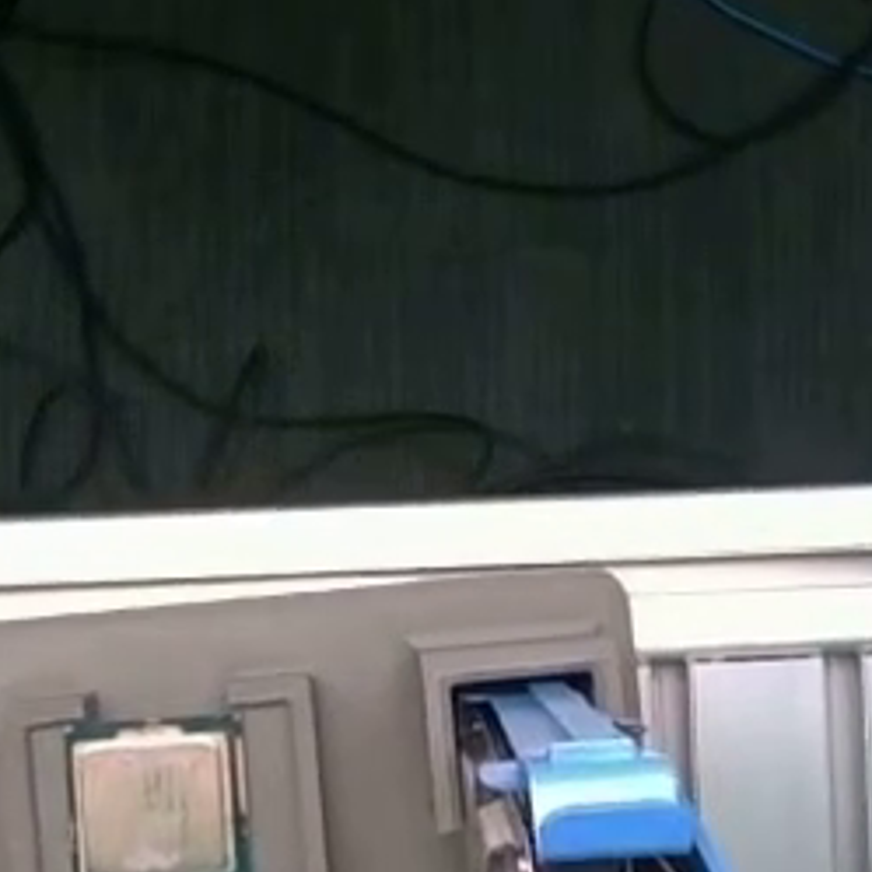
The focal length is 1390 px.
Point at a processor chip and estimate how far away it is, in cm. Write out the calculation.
Pixel: (148, 782)
Opposite edges: (75, 812), (239, 804)
Size in pixels = √((239 - 75)² + (812 - 804)²) = 164 px
Physical size ≈ 3.4 cm
Distance from the camera = focal length · physical size / size in pixels = 1390 · 3.4 / 164 = 28.8 cm
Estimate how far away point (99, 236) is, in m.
1.107
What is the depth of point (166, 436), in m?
1.104
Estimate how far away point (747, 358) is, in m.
1.118
